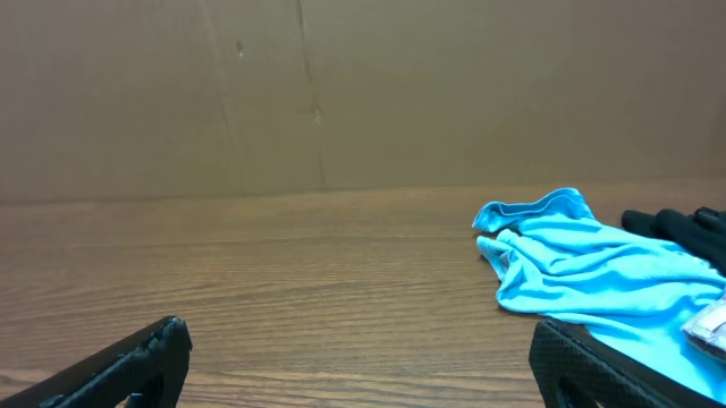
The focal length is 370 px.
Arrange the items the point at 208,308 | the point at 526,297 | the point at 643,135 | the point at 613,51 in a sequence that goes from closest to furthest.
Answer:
the point at 526,297, the point at 208,308, the point at 613,51, the point at 643,135

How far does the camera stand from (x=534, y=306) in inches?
13.43

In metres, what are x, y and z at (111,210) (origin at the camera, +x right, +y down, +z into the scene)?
(-0.440, 0.014, 0.648)

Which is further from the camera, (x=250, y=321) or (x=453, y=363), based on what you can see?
(x=250, y=321)

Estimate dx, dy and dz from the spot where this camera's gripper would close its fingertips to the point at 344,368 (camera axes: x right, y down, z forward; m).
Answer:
(-0.013, 0.105, 0.214)

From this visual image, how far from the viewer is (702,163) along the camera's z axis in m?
0.575

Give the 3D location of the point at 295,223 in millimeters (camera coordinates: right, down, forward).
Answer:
(-95, 32, 548)

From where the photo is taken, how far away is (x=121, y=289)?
43.5 centimetres

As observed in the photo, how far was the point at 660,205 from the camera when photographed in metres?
0.507

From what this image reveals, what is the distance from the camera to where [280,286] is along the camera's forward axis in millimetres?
417

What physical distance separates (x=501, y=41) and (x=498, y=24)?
0.93 inches

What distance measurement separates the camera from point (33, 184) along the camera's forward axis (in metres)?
0.685

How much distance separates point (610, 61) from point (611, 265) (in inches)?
13.33

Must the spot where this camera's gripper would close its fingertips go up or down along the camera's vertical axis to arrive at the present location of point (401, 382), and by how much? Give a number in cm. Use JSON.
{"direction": "down", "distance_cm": 10.9}

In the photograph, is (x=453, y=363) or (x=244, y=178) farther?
(x=244, y=178)

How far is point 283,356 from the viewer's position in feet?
1.067

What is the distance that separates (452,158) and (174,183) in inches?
19.34

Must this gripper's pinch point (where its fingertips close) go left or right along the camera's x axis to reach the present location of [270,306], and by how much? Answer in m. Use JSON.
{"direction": "left", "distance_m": 0.093}

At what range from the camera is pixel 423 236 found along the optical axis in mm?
488

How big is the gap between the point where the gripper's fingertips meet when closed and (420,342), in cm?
25.4

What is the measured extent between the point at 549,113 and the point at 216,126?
53.2cm

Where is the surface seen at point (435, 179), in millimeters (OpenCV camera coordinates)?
(127, -38, 622)

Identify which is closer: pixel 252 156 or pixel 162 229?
pixel 162 229

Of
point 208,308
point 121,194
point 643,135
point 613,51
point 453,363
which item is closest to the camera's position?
point 453,363

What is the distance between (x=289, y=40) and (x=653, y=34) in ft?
1.684

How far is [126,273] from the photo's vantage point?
1.523ft

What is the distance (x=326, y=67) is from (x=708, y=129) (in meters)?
0.587
